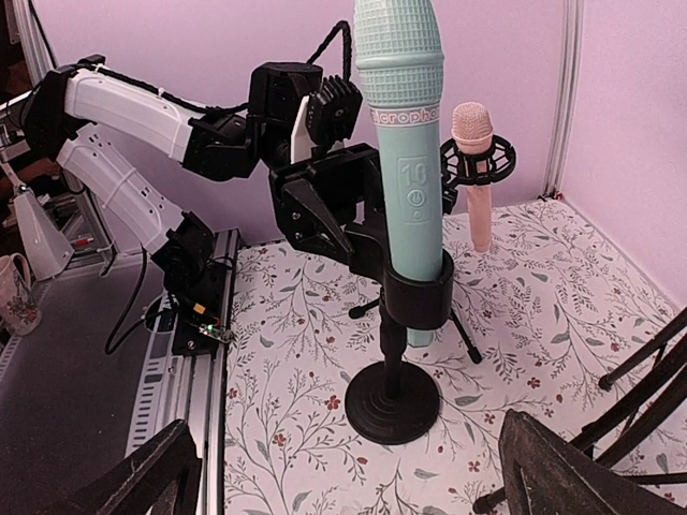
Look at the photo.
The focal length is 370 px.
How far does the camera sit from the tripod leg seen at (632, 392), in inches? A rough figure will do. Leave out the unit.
7
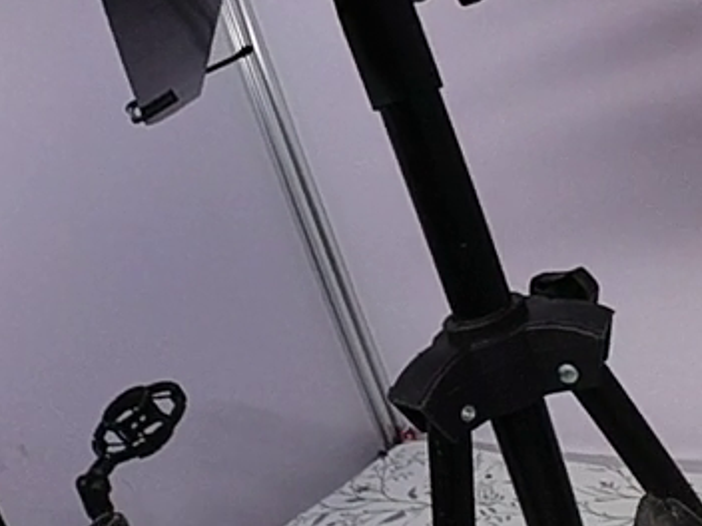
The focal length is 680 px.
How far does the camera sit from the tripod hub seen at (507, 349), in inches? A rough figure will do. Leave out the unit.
7
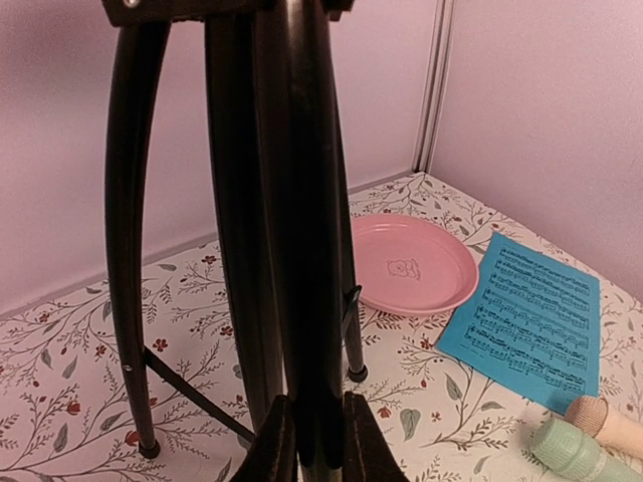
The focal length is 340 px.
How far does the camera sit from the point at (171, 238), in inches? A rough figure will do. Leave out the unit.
18
